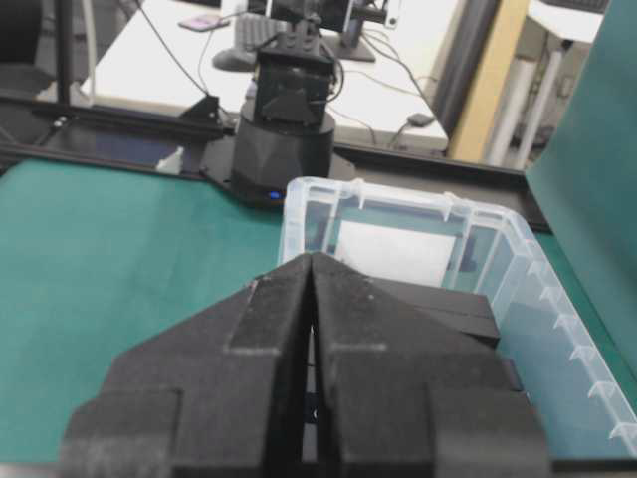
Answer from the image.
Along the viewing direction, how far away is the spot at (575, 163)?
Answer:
I'd estimate 66.4 cm.
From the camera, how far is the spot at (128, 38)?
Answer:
Estimated at 118.5 cm.
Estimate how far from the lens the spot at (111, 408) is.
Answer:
8.0 cm, roughly.
